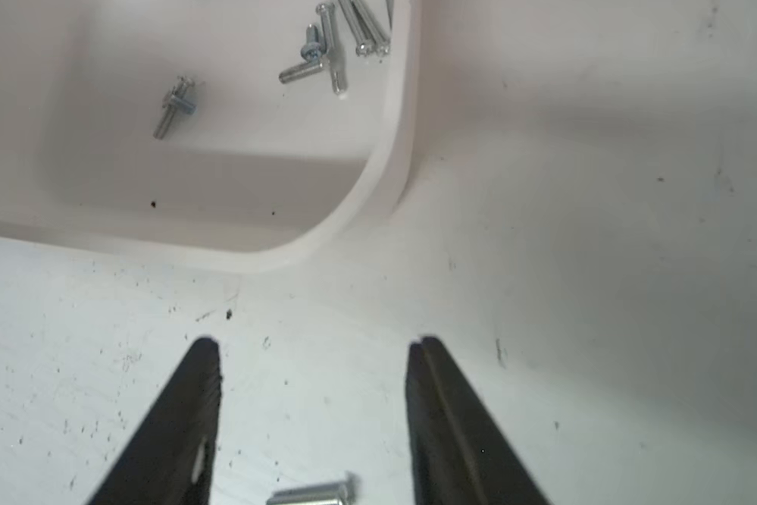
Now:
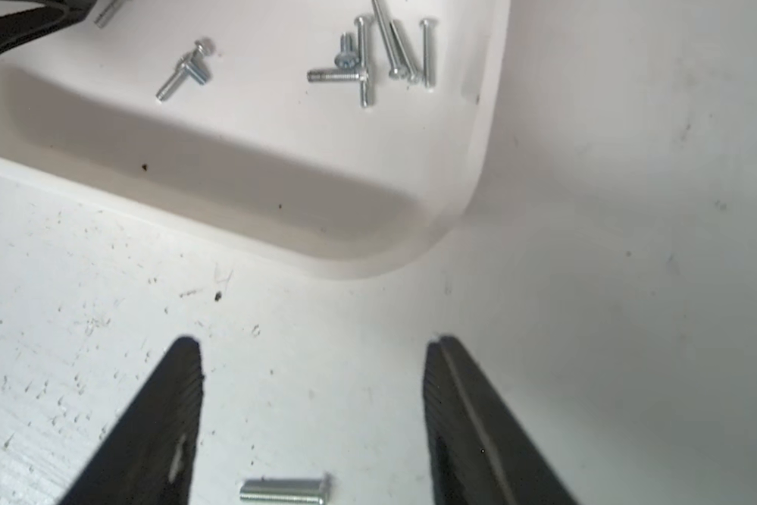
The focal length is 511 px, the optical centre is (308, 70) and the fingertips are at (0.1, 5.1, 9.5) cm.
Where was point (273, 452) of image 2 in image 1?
[295, 466]
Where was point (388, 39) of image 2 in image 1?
[351, 18]
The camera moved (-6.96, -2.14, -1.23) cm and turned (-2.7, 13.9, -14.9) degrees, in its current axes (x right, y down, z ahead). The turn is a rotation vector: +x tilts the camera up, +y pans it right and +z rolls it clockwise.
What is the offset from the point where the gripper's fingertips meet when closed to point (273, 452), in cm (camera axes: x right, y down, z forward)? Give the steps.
In image 1: (295, 466)
Lens distortion: small
Corrected for the turn = (295, 466) rotated by (2.7, -13.9, 14.9) degrees = (69, 418)
Shift in x = 69 - 273 = -204 px
Pixels from centre = 69 - 308 = -239 px
Depth = (focal length * move right - pixels from centre * move ahead) / shift = (511 * (-6.96) - (-239) * (-1.23)) / (-204) = (-3556.56 - 293.97) / (-204) = -3850.53 / (-204) = 18.9 cm
Right of the camera ≈ -1.3 cm
Down from the camera ≈ 13.2 cm
Offset = (right, down, depth) - fingertips = (-1.3, 13.2, 18.9) - (0.1, 5.1, 9.5) = (-1.4, 8.1, 9.4) cm
Between the fingers? no
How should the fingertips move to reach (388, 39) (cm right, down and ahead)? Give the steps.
In image 1: (351, 18)
Lens distortion: small
Corrected for the turn = (351, 18) rotated by (2.7, -13.9, 14.9) degrees = (243, -10)
Shift in x = 243 - 388 = -145 px
Pixels from centre = 243 - 308 = -65 px
Depth = (focal length * move right - pixels from centre * move ahead) / shift = (511 * (-6.96) - (-65) * (-1.23)) / (-145) = (-3556.56 - 79.95) / (-145) = -3636.51 / (-145) = 25.1 cm
Right of the camera = (x - centre x) * depth / focal length = (388 - 308) * 25.1 / 511 = 3.9 cm
Down from the camera = (y - centre y) * depth / focal length = (39 - 70) * 25.1 / 511 = -1.5 cm
Offset = (right, down, depth) - fingertips = (3.9, -1.5, 25.1) - (0.1, 5.1, 9.5) = (3.8, -6.6, 15.6) cm
Between the fingers? no
